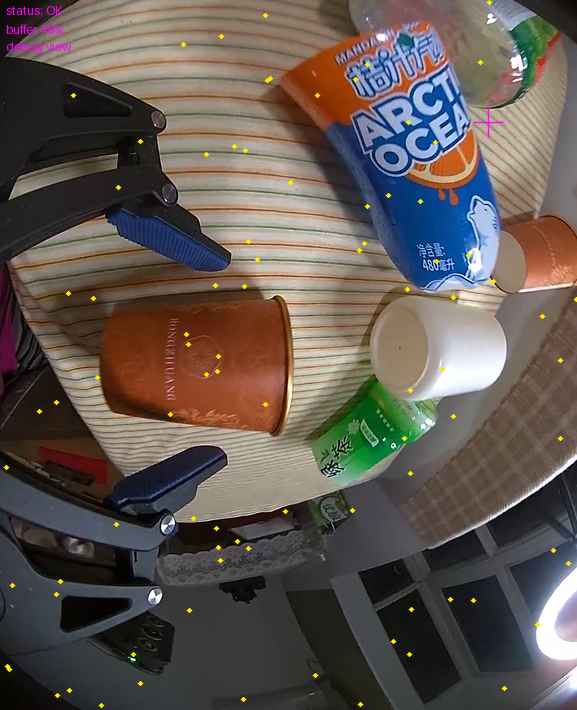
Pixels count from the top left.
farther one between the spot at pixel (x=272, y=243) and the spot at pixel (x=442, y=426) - The spot at pixel (x=442, y=426)
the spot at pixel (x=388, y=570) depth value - 57 inches
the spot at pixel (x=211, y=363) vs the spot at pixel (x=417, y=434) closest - The spot at pixel (x=211, y=363)
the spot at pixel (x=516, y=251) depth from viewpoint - 5 inches
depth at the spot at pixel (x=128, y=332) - 4 inches
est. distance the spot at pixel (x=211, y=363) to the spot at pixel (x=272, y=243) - 3 inches
